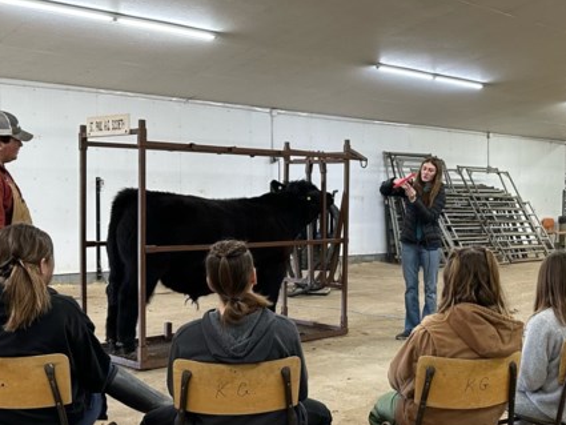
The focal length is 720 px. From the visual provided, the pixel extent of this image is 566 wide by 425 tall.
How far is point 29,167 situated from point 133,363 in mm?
5665

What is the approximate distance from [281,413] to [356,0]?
6.48 meters

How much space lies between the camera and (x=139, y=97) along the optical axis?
11421mm

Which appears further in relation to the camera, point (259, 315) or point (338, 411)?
point (338, 411)

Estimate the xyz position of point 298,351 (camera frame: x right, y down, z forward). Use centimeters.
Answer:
(6, 51, 265)

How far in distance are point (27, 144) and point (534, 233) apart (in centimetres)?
993

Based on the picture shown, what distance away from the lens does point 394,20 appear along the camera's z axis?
889 centimetres

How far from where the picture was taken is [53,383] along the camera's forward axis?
8.44 ft

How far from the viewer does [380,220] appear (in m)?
14.6

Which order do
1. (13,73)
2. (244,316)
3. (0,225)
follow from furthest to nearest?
1. (13,73)
2. (0,225)
3. (244,316)

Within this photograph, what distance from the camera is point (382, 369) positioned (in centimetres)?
548

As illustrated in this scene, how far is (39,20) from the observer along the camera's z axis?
8.52 meters

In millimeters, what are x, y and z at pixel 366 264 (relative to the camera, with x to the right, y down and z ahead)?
(1656, 1017, 13933)

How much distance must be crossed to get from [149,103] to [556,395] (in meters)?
9.53

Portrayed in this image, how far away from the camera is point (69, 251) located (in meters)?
11.0

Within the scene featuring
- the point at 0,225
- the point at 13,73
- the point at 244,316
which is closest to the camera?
the point at 244,316

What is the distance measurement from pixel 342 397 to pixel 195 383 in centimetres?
251

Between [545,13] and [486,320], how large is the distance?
286 inches

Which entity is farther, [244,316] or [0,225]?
[0,225]

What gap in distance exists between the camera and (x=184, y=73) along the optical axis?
10.7 m

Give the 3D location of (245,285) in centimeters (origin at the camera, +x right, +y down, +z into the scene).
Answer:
(-13, 27, 269)

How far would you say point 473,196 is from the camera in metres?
14.6
